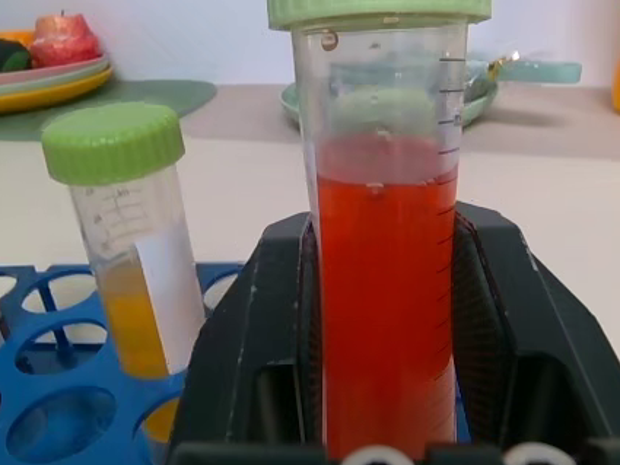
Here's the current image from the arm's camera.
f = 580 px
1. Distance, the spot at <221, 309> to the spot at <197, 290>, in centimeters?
9.3 centimetres.
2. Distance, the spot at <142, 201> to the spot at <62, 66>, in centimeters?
59.3 centimetres.
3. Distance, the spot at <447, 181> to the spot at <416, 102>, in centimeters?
1.3 centimetres.
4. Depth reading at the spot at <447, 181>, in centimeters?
8.6 centimetres.
